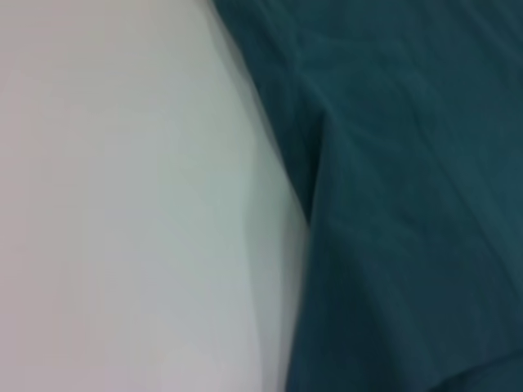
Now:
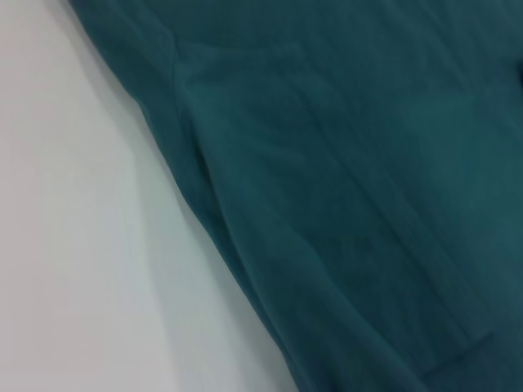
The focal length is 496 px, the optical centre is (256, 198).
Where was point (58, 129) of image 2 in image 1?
[183, 88]
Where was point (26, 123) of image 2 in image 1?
[156, 78]
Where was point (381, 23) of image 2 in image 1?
[477, 37]
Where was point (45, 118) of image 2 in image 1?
[173, 77]
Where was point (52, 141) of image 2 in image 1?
[177, 98]
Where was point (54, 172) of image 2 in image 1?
[176, 125]
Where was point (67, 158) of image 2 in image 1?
[188, 114]
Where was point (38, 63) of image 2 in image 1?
[171, 27]
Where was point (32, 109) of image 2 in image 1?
[162, 66]
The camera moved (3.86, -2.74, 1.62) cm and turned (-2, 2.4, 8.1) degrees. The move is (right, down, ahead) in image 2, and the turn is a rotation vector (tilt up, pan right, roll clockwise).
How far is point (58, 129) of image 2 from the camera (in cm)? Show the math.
Match in image 1: (183, 88)
Lens distortion: small
With the camera's turn undone = (183, 88) rotated by (2, -2.4, -8.1) degrees = (145, 82)
Parallax in x = 145 − 58 = 87 px
Pixels from centre = 145 − 256 = -111 px
Depth = (focal length × move right − pixels from centre × move ahead) / parallax = (496 × 3.86 − (-111) × 1.62) / 87 = (1914.56 − (-179.82)) / 87 = 2094.38 / 87 = 24.1 cm
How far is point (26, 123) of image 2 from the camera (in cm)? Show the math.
Match in image 1: (156, 78)
Lens distortion: small
With the camera's turn undone = (156, 78) rotated by (2, -2.4, -8.1) degrees = (116, 75)
Parallax in x = 116 − 26 = 90 px
Pixels from centre = 116 − 256 = -140 px
Depth = (focal length × move right − pixels from centre × move ahead) / parallax = (496 × 3.86 − (-140) × 1.62) / 90 = (1914.56 − (-226.8)) / 90 = 2141.36 / 90 = 23.8 cm
